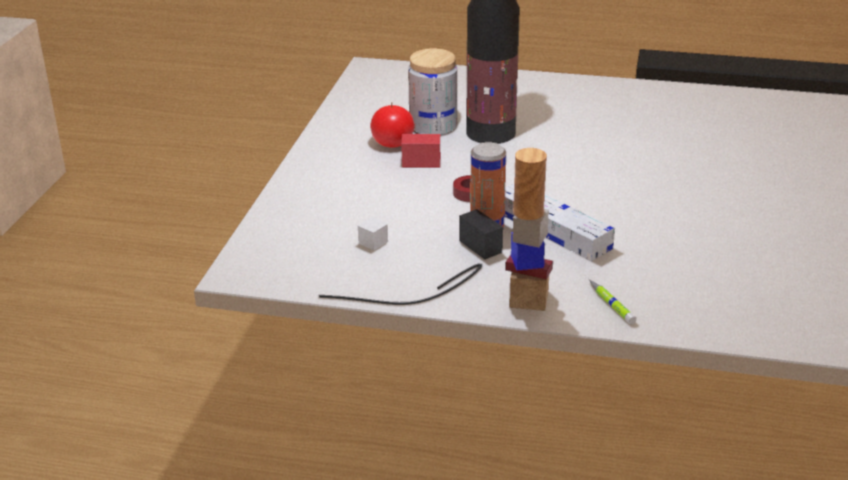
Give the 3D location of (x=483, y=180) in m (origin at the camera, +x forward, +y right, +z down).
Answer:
(1.723, 0.088, -0.088)

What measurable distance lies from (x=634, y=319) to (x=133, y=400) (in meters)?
1.220

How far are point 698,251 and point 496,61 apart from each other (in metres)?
0.477

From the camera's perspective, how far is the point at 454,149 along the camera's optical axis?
2015mm

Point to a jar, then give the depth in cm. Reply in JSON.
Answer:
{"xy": [433, 91], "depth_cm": 200.8}

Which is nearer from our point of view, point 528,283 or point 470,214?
point 528,283

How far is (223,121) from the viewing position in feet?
11.427

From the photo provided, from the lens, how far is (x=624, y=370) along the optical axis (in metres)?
2.454

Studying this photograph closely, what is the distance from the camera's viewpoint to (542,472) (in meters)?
2.197

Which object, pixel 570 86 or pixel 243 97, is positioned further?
pixel 243 97

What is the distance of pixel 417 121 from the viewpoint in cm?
205.0

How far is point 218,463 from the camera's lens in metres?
2.228

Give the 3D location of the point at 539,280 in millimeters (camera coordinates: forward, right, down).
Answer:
(1581, 156, 55)

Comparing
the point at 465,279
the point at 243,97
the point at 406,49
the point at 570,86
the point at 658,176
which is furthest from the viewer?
the point at 406,49

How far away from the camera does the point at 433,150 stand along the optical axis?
1.941 metres

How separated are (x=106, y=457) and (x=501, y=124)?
3.263 ft

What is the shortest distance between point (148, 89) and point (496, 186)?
2.219 meters

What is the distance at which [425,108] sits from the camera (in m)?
2.028

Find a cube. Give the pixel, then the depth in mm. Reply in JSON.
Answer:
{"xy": [527, 255], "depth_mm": 1564}
